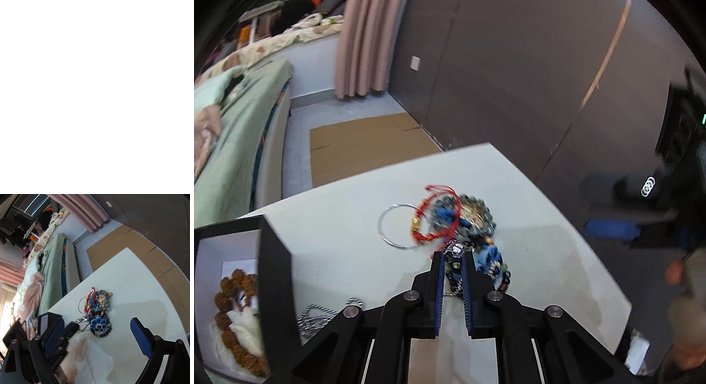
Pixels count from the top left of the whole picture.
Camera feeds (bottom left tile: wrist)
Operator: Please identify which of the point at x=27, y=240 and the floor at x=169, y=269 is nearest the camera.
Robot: floor at x=169, y=269
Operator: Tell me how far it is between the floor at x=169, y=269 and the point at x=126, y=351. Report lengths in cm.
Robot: 67
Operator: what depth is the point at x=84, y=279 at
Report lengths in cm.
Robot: 105
